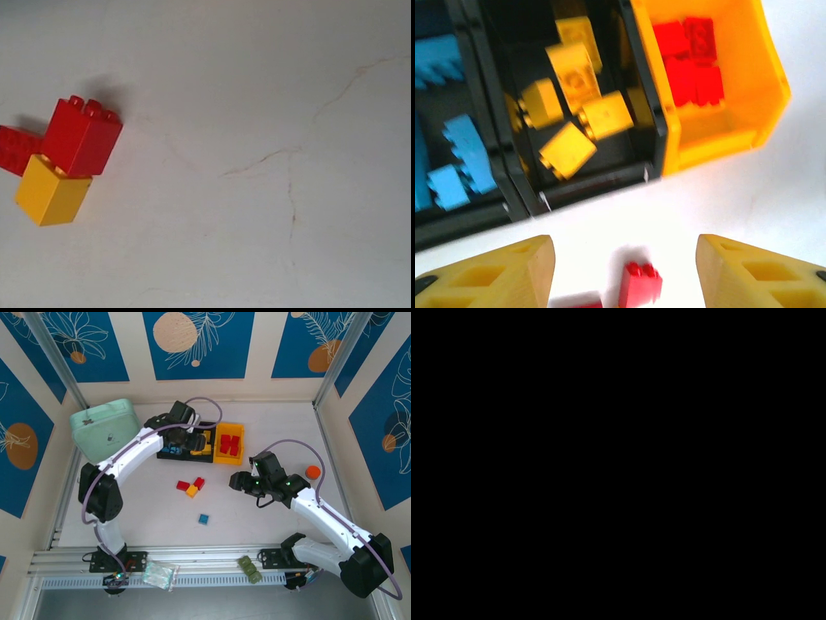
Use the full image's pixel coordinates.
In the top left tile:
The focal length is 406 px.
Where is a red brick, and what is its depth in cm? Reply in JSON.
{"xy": [82, 135], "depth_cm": 24.4}
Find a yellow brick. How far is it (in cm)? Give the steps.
Pixel: (54, 189)
Edges: (21, 182), (78, 208)
Size in pixels = √((78 - 21)² + (208 - 182)²) = 63 px
Actual size ≈ 4.3 cm
Distance from the camera = focal length · actual size / size in pixels = 406 · 4.3 / 63 = 27.7 cm
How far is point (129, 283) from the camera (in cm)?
26.9
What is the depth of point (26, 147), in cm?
29.2
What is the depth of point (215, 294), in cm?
23.3
